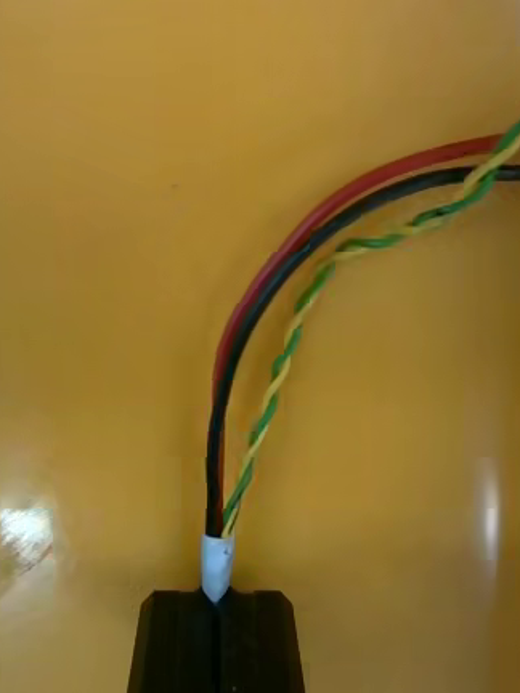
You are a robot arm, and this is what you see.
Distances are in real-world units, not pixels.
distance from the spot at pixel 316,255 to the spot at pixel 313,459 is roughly three centimetres
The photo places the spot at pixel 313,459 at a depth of ten centimetres.
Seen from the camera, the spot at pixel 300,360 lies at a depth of nine centimetres.
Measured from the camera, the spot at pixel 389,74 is eight centimetres away.
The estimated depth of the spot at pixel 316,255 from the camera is nine centimetres.
